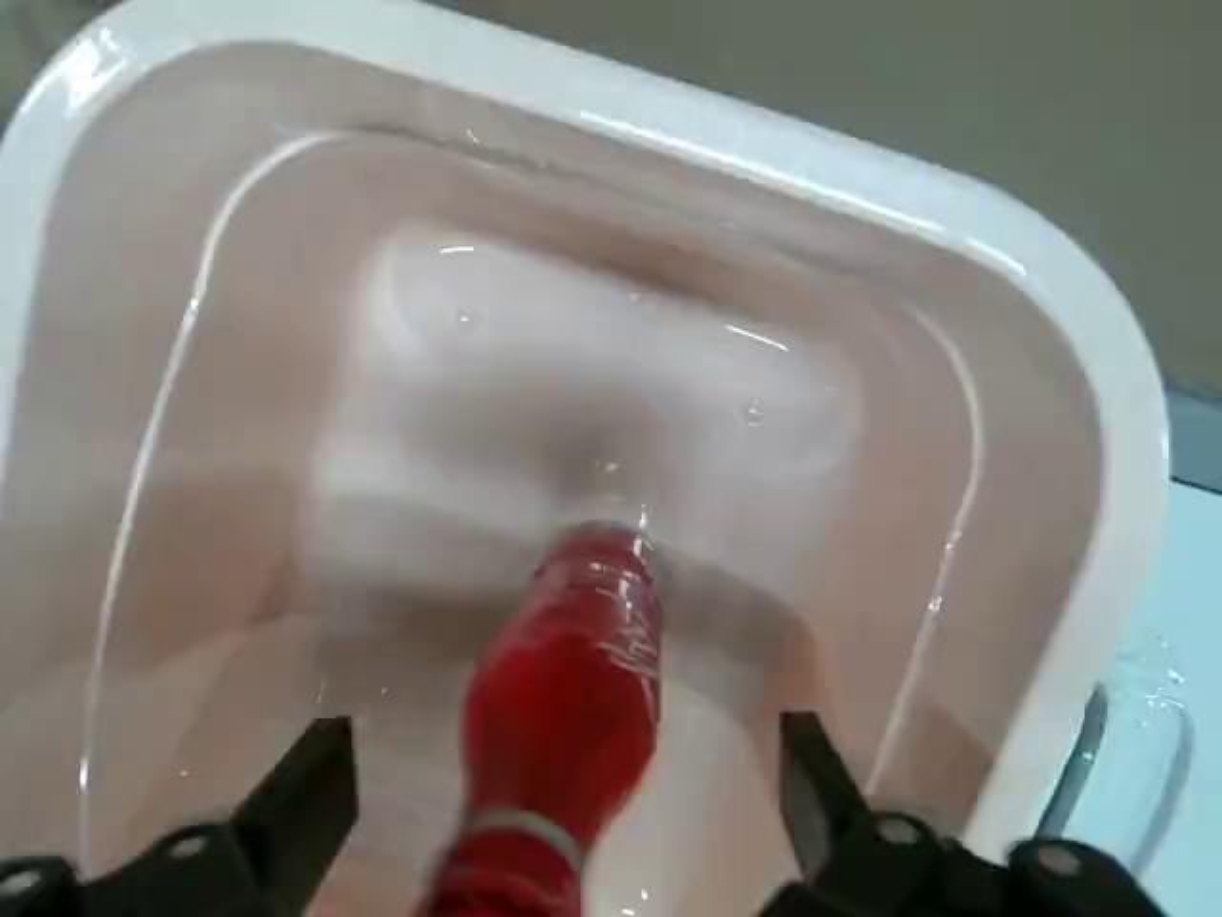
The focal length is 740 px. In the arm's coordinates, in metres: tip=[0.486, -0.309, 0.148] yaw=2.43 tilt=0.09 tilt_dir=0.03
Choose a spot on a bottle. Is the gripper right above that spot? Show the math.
Bottle: at (573, 688)
Where the gripper would land: (582, 678)
Error right in the image: about -0.002 m
Error up in the image: about -0.002 m
Image right, in the arm's axes = (cos(yaw), sin(yaw)) = (cos(2.43), sin(2.43)) = (-0.757, 0.653)
Image up, in the arm's axes = (-sin(yaw), cos(yaw)) = (-0.653, -0.757)
Move = error right * image right + error up * image up = -0.002 * (-0.757, 0.653) + (-0.002) * (-0.653, -0.757) = (0.003, 0.000) m
New position = tip + move = (0.486, -0.309) + (0.003, 0.000) = (0.489, -0.309) m
Distance to move = sqrt(0.003^2 + 0.000^2) = 0.003 m
Lined up (within 0.02 m)? 0.003 < 0.02, so yes
